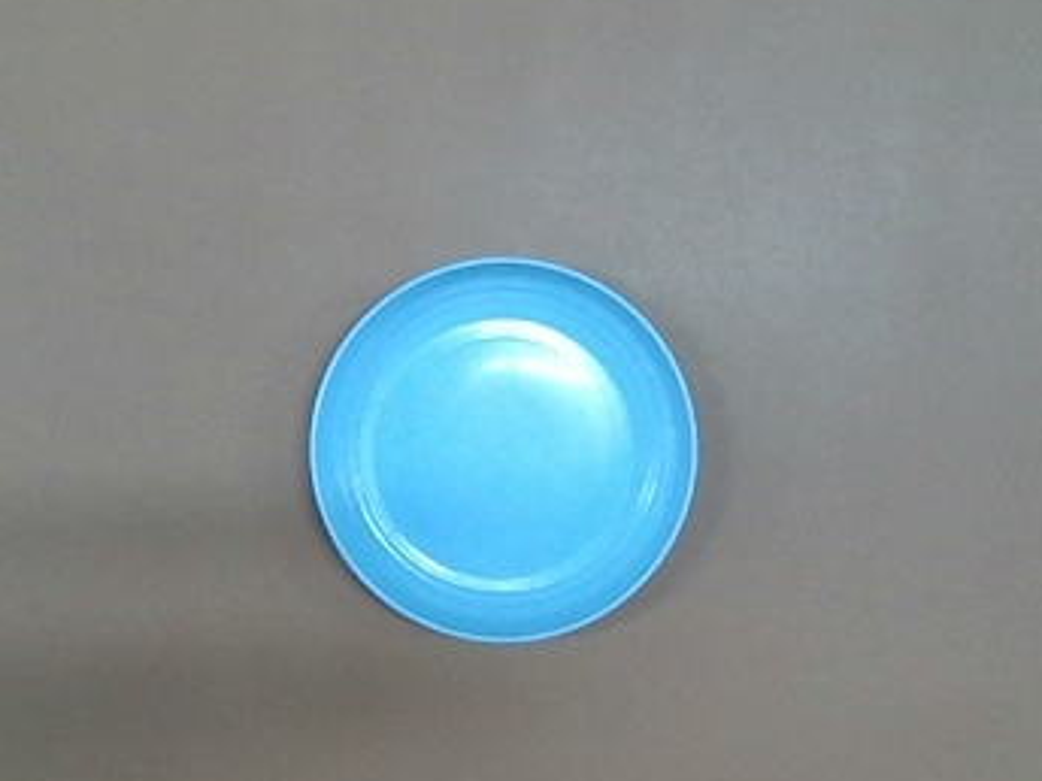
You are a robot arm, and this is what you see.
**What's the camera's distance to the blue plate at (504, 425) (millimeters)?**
I'd say 616 mm.

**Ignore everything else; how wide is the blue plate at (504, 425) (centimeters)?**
About 19.7 cm, judging by the image.

